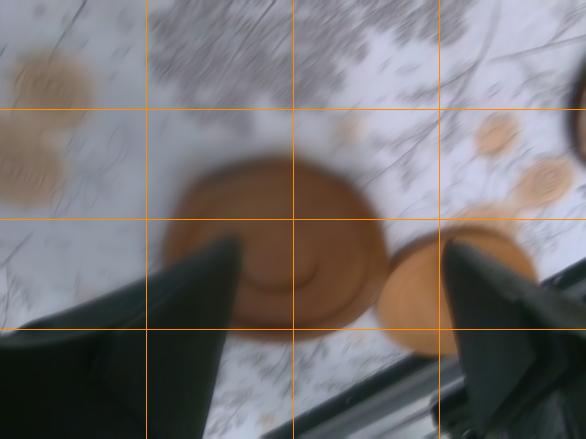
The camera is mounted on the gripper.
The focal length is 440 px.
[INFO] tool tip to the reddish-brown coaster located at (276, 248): 7.4 cm
